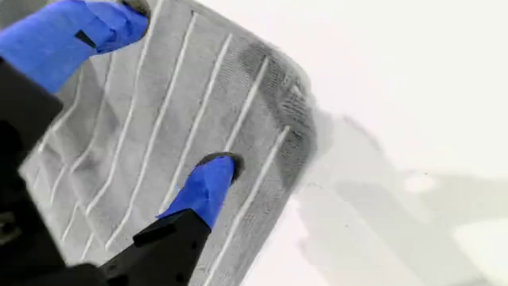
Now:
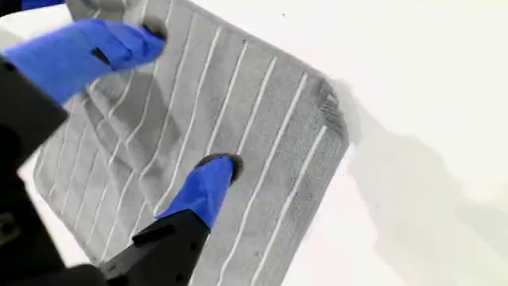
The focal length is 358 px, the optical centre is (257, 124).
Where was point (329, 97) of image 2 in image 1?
[294, 89]
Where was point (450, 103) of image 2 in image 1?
[444, 108]
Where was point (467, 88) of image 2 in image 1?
[469, 88]
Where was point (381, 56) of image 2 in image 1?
[360, 41]
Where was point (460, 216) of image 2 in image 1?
[446, 248]
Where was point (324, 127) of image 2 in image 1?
[287, 126]
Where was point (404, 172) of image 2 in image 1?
[380, 189]
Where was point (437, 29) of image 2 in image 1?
[435, 8]
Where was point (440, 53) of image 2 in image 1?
[437, 41]
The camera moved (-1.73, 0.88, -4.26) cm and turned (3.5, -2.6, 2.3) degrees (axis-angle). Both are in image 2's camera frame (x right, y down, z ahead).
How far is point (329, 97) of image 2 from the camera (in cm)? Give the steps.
Match in image 1: (294, 89)
Lens distortion: small
With the camera's turn undone = (294, 89) rotated by (-3.5, 2.6, -2.3) degrees = (309, 109)
Disparity in x = 309 − 329 = -20 px
Pixels from centre = 309 − 257 = 52 px
Depth = (focal length × move right − pixels from centre × move ahead) ÷ disparity = (358 × (-1.73) − 52 × (-4.26)) ÷ (-20) = (-619.34 − (-221.52)) ÷ (-20) = -397.82 ÷ (-20) = 19.9 cm
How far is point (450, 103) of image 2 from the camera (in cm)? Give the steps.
Match in image 1: (444, 108)
Lens distortion: small
With the camera's turn undone = (444, 108) rotated by (-3.5, 2.6, -2.3) degrees = (465, 122)
Disparity in y = 122 − 103 = 19 px
Pixels from centre = 122 − 124 = -2 px
Depth = (focal length × move down − pixels from centre × move ahead) ÷ disparity = (358 × 0.88 − (-2) × (-4.26)) ÷ 19 = (315.04 − 8.52) ÷ 19 = 306.52 ÷ 19 = 16.1 cm
